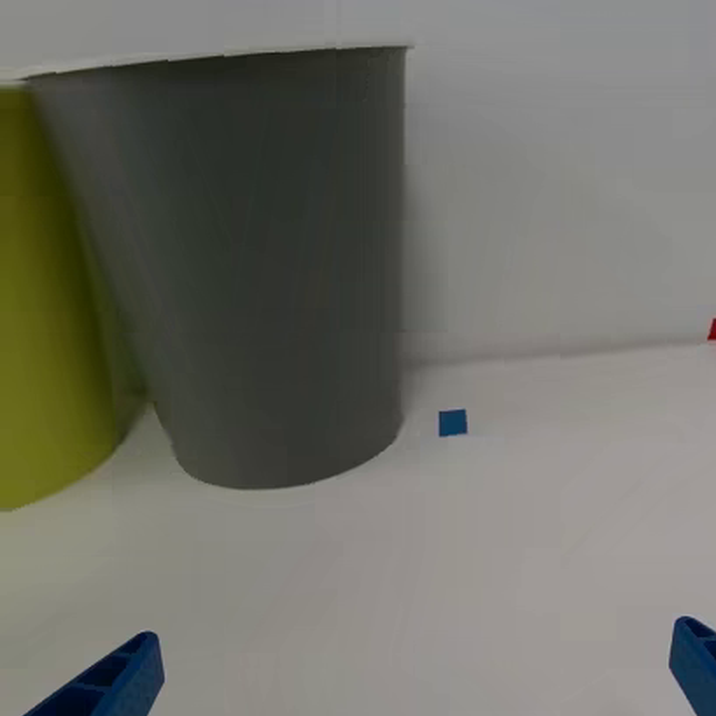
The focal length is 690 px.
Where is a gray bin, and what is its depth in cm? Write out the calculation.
Pixel: (252, 252)
Opposite edges: (217, 58), (245, 486)
Span in pixels = sqrt((245 - 217)^2 + (486 - 58)^2) = 429 px
True span: about 22.8 cm
Depth = focal length * true span / span in pixels = 690 * 22.8 / 429 = 36.7 cm
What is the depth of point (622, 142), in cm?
48.8
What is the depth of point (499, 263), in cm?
53.2
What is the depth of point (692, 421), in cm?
44.5
